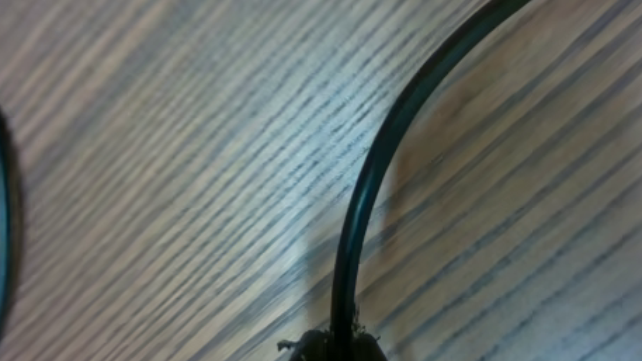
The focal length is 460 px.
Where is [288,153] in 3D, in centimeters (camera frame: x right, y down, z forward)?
(-1.0, -0.8, 14.1)

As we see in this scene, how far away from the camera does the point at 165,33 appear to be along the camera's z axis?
146 millimetres

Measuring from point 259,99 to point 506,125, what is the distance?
73 mm

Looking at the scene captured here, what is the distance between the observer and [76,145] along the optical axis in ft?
0.51

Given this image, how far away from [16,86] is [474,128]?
15.0 centimetres

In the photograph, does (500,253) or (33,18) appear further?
(33,18)

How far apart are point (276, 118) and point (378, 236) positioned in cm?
4.8

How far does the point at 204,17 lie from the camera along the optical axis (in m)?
0.14

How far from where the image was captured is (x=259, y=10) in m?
0.14

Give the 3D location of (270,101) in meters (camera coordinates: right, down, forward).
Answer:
(-0.015, -0.024, 0.140)

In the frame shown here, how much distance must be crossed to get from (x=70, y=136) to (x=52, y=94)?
15 millimetres

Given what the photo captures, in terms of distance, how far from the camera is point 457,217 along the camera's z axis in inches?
5.19

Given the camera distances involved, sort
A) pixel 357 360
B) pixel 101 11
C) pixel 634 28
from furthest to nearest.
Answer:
pixel 101 11, pixel 634 28, pixel 357 360

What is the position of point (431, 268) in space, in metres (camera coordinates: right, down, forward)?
(0.034, 0.027, 0.135)

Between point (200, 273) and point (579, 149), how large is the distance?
12.2 centimetres

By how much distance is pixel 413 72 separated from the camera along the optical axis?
131 millimetres

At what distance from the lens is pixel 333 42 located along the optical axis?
13.5cm

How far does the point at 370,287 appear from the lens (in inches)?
5.49

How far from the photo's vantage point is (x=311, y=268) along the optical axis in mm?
143

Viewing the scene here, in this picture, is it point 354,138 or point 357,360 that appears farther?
point 354,138

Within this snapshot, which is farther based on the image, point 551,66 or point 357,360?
point 551,66

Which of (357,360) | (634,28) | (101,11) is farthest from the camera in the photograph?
(101,11)

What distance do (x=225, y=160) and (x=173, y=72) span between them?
32 mm
